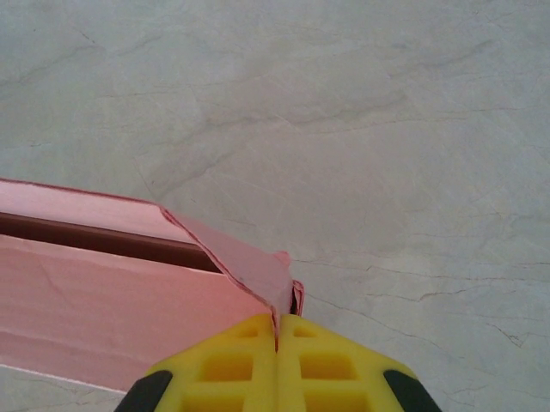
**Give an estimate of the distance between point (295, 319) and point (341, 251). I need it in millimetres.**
Somewhere around 136 millimeters.

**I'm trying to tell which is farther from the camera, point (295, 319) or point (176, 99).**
Point (176, 99) is the farther one.

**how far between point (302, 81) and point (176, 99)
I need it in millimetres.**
They're about 101 millimeters apart.

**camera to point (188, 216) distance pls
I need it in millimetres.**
Somewhere near 229 millimeters.

